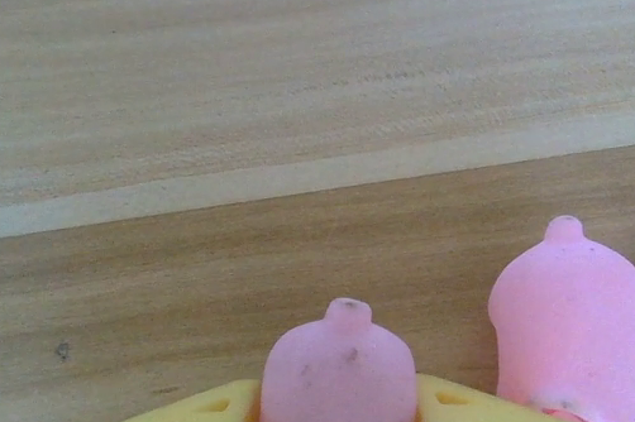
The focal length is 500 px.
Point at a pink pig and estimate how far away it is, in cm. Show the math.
Position in the image: (338, 383)
Edges: (259, 406), (416, 406)
Size in pixels = 416 - 259 = 157 px
Real size ≈ 2.4 cm
Distance from the camera = focal length × real size / size in pixels = 500 × 2.4 / 157 = 7.6 cm
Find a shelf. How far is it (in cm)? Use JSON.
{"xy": [173, 97], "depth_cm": 14.2}
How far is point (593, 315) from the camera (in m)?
0.086
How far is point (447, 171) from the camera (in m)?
0.128
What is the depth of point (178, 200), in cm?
12.7
